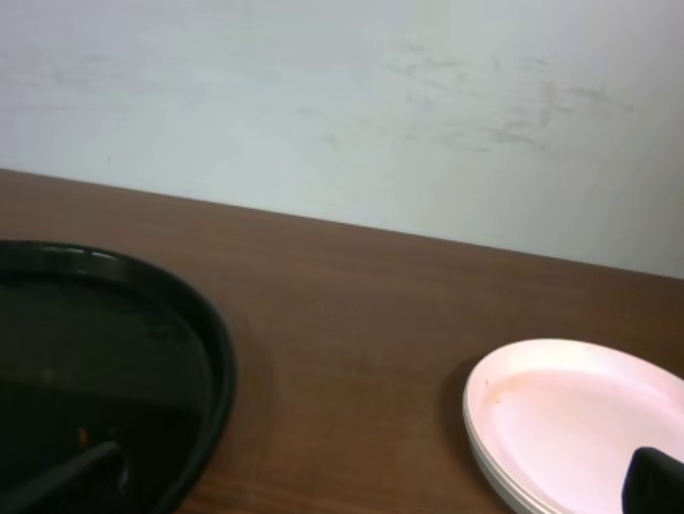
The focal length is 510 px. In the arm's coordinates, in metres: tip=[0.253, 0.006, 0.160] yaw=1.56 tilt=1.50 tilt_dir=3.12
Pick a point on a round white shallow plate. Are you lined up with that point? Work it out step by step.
Round white shallow plate: at (572, 404)
Going straight down, the gripper lands: below the image
Error right in the image: about 0.170 m
Error up in the image: about 0.231 m
Image right, in the arm's axes = (cos(yaw), sin(yaw)) = (cos(1.56), sin(1.56)) = (0.011, 1.000)
Image up, in the arm's axes = (-sin(yaw), cos(yaw)) = (-1.000, 0.011)
Move = error right * image right + error up * image up = 0.170 * (0.011, 1.000) + 0.231 * (-1.000, 0.011) = (-0.229, 0.173) m
New position = tip + move = (0.253, 0.006) + (-0.229, 0.173) = (0.024, 0.179) m
Distance to move = sqrt((-0.229)^2 + 0.173^2) = 0.287 m
Lined up (within 0.02 m)? 0.287 >= 0.02, so no
